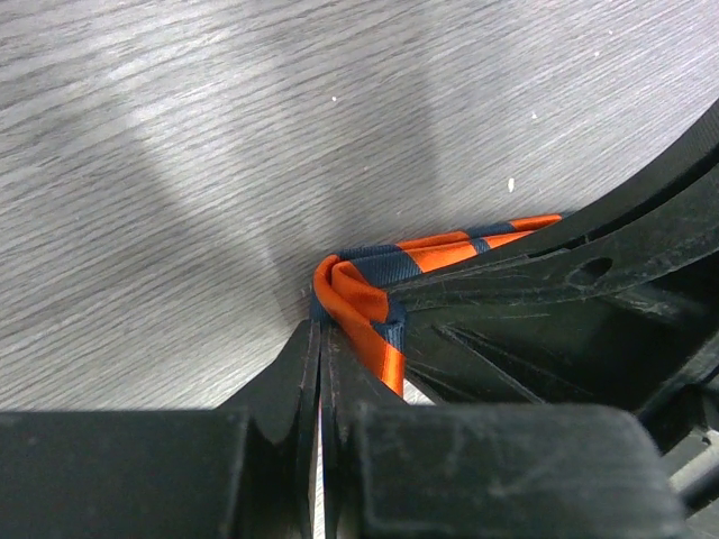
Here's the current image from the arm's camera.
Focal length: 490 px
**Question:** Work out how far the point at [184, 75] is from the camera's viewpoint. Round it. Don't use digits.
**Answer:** Twelve centimetres.

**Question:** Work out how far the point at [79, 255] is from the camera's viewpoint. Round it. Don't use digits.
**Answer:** Twelve centimetres.

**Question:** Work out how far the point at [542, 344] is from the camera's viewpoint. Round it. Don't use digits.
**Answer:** Thirteen centimetres.

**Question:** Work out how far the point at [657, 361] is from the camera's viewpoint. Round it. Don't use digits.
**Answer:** Eleven centimetres.

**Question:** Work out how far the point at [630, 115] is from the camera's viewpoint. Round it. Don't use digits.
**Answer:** Twenty-five centimetres.

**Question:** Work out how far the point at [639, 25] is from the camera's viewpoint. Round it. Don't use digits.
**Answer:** Twenty-three centimetres.

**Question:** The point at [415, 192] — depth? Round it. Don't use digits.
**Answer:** Eighteen centimetres.

